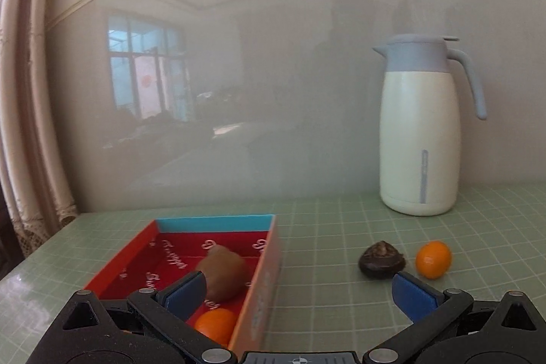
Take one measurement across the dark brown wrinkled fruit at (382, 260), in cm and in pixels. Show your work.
True size: about 4.2 cm
Edges: (366, 277), (395, 248)
Apparent size = sqrt((395 - 366)^2 + (277 - 248)^2) = 41 px
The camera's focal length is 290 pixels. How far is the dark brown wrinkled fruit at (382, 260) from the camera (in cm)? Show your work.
Distance from the camera = focal length * true size / apparent size = 290 * 4.2 / 41 = 29.7 cm
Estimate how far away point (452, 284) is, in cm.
25.4
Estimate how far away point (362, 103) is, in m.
0.456
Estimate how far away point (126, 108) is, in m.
0.487
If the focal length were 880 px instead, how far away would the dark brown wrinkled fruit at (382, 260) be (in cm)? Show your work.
Distance from the camera = focal length * true size / apparent size = 880 * 4.2 / 41 = 90.1 cm
